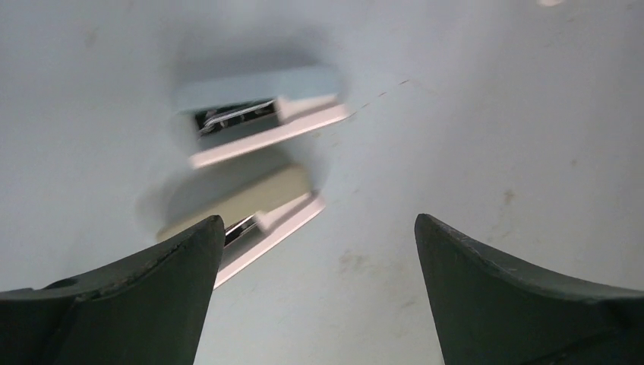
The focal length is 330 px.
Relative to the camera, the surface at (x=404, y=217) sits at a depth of 0.262 metres.
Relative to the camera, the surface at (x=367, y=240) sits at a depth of 0.258 metres.
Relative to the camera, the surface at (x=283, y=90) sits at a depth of 0.200 metres.
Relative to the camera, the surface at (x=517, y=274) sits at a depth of 0.080 metres.
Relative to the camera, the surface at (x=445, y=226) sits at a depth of 0.126 metres.
